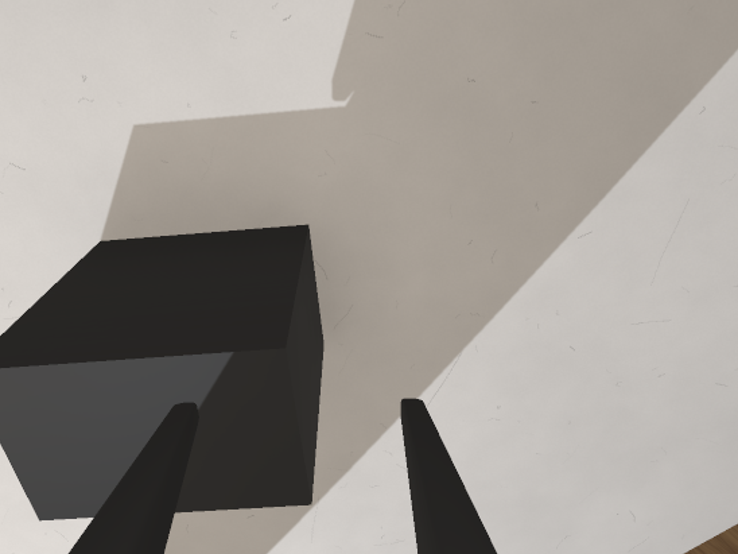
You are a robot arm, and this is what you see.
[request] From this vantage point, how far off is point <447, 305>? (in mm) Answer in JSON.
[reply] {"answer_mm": 220}
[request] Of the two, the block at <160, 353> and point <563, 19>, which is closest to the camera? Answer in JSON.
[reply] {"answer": "block at <160, 353>"}
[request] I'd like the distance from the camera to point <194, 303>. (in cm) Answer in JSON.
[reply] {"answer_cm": 15.2}
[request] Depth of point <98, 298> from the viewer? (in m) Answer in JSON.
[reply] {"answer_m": 0.160}
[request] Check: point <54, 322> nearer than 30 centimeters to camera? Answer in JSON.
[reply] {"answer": true}
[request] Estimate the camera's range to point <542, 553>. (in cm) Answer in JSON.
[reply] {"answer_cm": 29.3}
